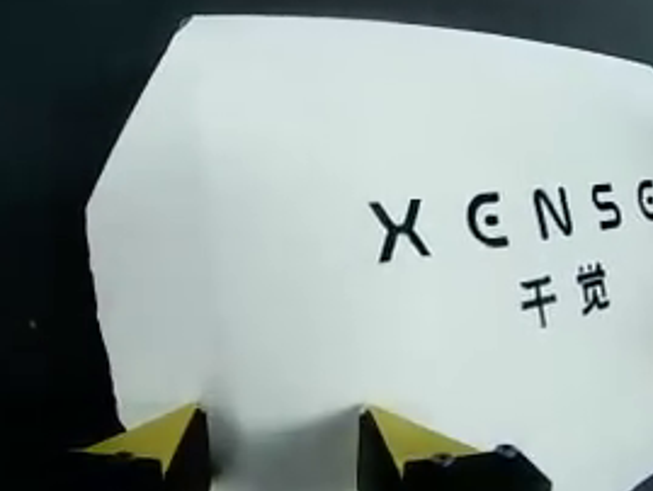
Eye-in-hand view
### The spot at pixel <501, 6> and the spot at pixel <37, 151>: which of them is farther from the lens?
spot at pixel <501, 6>

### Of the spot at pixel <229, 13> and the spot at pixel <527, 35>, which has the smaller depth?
spot at pixel <229, 13>

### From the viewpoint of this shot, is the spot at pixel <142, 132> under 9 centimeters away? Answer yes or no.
no

